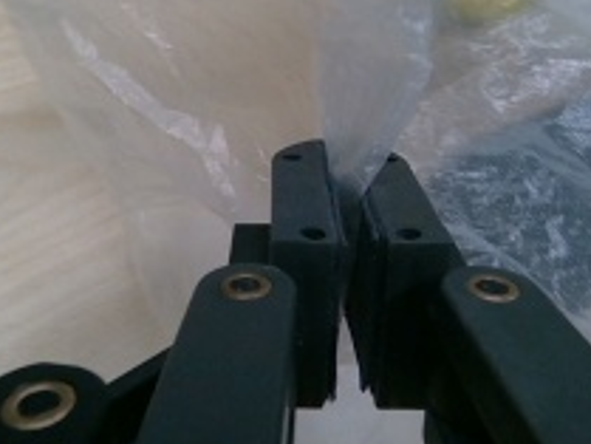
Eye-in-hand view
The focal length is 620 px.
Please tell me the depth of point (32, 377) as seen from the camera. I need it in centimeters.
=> 6 centimeters.
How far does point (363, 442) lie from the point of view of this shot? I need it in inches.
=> 6 inches.
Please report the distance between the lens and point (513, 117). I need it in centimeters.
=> 24 centimeters.
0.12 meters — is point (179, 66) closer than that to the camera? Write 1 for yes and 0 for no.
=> 0
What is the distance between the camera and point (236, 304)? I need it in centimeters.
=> 7 centimeters.
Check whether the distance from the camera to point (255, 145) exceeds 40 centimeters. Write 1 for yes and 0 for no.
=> 0
